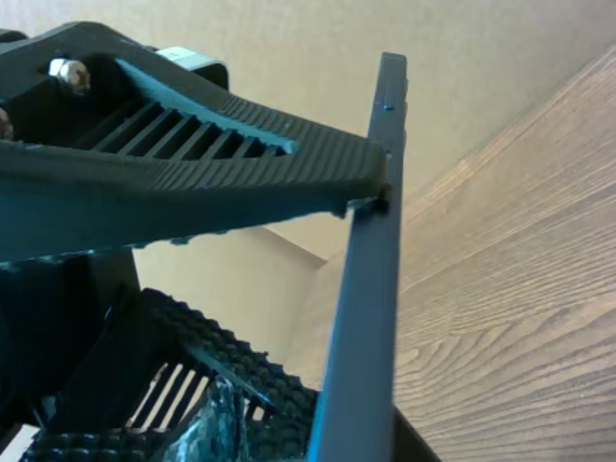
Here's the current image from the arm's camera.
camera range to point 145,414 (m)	0.131
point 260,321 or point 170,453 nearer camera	point 170,453
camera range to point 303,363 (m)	0.828
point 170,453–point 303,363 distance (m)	0.788
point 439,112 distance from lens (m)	0.564
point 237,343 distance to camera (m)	0.146
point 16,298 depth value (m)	0.109
